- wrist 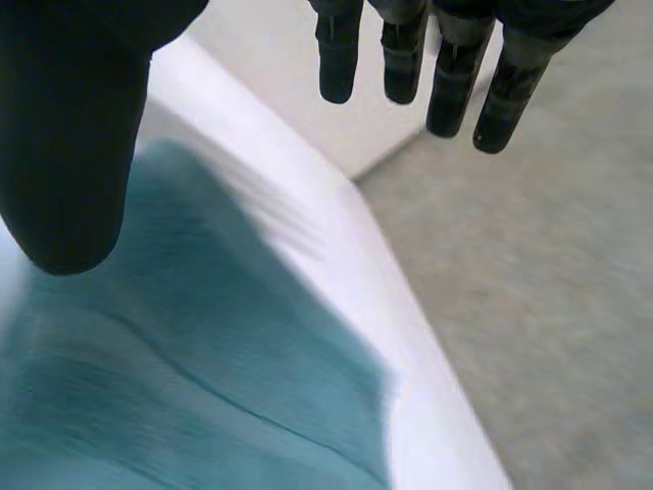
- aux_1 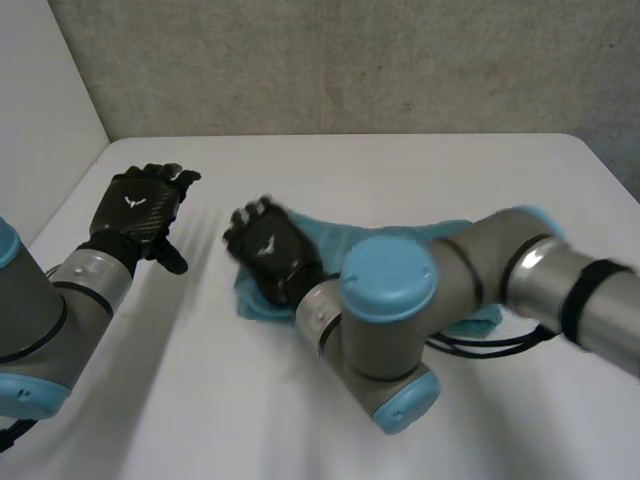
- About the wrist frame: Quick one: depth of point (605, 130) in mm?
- 622 mm
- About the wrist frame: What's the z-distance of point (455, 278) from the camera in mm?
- 679 mm
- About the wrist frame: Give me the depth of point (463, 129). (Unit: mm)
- 778 mm
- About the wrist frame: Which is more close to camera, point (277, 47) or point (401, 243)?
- Point (277, 47)
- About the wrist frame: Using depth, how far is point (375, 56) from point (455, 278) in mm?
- 395 mm
